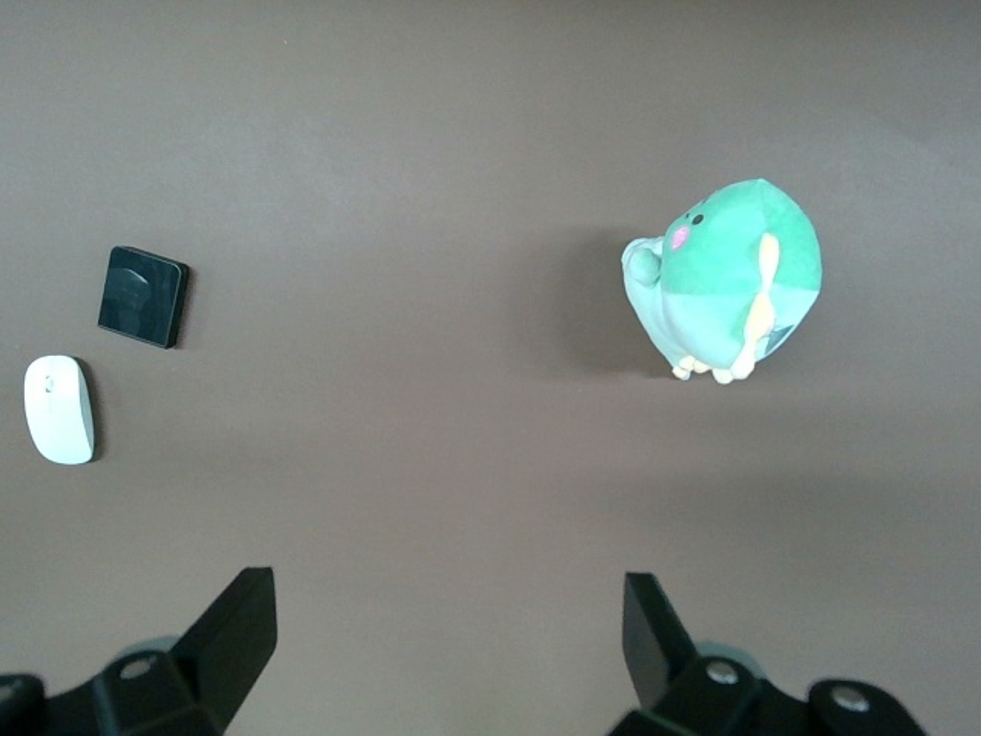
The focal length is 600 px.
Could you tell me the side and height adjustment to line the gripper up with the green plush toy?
right by 15.9 centimeters, then up by 8.5 centimeters
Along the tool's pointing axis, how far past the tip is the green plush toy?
about 22.8 centimeters
